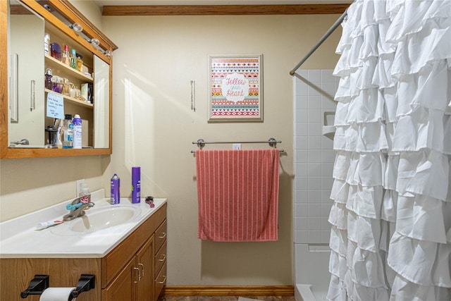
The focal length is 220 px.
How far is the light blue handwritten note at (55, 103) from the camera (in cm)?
128.9
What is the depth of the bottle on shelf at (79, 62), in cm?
154.2
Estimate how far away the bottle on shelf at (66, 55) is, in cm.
142.4
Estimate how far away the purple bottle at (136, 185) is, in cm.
177.8
